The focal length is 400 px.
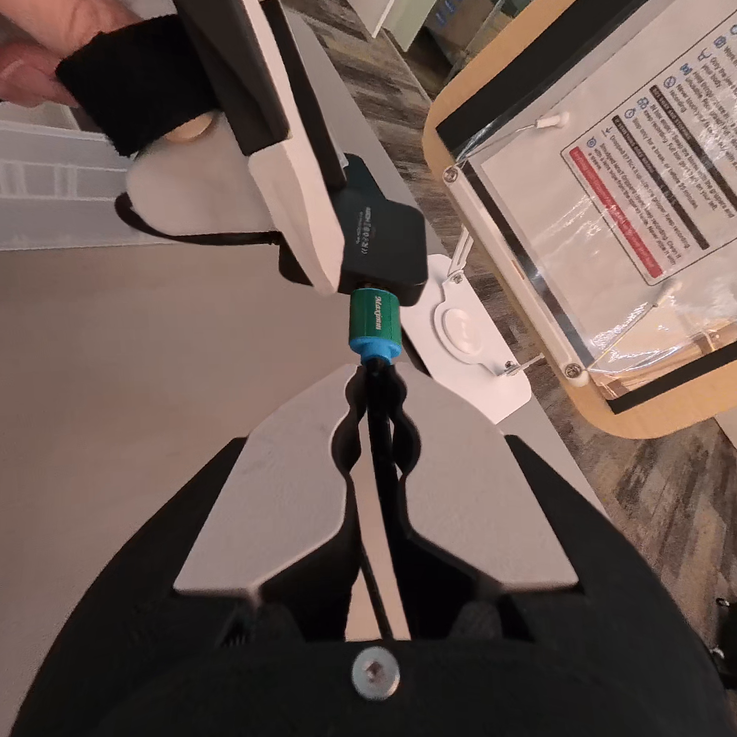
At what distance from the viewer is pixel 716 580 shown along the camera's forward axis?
1996 millimetres

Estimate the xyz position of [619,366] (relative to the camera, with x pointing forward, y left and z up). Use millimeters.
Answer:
(306, -195, 0)

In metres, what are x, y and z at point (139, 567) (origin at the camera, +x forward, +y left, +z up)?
(0.066, 0.037, -0.033)

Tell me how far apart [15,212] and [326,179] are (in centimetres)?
18.8

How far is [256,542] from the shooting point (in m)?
0.070

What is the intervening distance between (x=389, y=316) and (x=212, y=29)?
0.290 feet

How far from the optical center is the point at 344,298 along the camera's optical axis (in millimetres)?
415

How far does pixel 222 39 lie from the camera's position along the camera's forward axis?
0.331 feet

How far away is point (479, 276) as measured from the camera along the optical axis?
2.125m

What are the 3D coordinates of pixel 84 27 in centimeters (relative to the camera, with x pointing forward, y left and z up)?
(10.6, 6.8, 8.1)

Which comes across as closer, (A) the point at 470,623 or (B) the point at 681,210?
(A) the point at 470,623

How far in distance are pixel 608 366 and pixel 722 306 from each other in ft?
0.263

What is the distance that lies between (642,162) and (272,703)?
1.239 feet

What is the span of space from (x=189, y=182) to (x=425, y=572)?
0.130 meters

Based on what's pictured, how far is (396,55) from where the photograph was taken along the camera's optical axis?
2992mm

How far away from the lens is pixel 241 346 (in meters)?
0.325

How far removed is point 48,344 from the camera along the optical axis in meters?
0.255

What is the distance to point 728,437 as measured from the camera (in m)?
3.171

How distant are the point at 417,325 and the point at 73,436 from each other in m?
0.323
